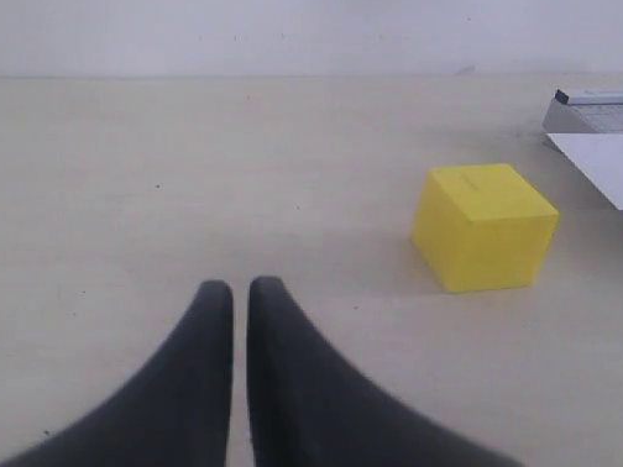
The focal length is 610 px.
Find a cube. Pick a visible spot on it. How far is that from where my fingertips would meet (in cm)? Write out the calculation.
Where the fingertips would meet: at (249, 345), depth ≈ 12.0 cm
Cube: at (483, 226), depth ≈ 36.5 cm
Ahead = object depth - fingertip depth = 36.5 - 12.0 = 24.5 cm
Right of the fingertips ≈ 14.3 cm
Down from the fingertips ≈ -0.6 cm
Straight-line distance = sqrt(ahead^2 + right^2 + down^2) = sqrt(24.5^2 + 14.3^2 + (-0.6)^2) = 28.4 cm
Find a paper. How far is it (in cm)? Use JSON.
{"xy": [607, 156], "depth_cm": 48.7}
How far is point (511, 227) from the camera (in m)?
0.369
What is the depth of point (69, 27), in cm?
62.8
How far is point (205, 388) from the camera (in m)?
0.075
